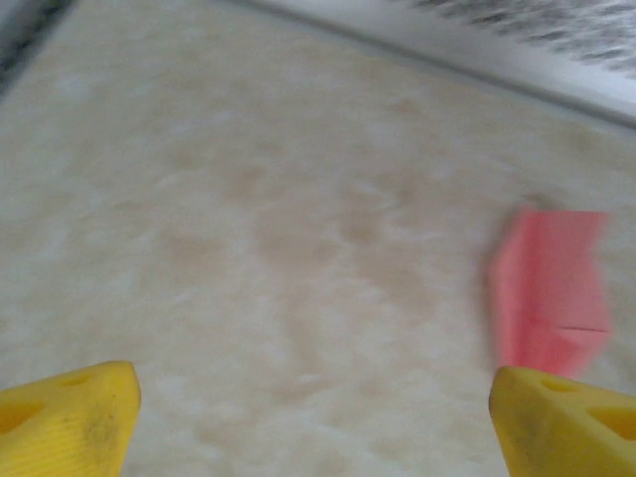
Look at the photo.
Behind the spot at pixel <184, 421>, at a greater camera distance, sits the spot at pixel <446, 225>, by 7.6 cm.
The camera is separated from the paper plane at <552, 298> by 34.0 cm.
From the spot at pixel <459, 125> to the spot at pixel <501, 99> it is 6.5 cm.
Out of the spot at pixel <322, 287> and the spot at pixel <28, 435>, the one further from the camera is the spot at pixel <322, 287>.
The range from the camera to the spot at pixel <459, 125> is 40.0 cm.
The distance separating the spot at pixel <184, 421> and the paper plane at <552, 298> is roughly 31.9 cm.
From the viewpoint of this photo, the spot at pixel <501, 99> is 41.8 cm away.
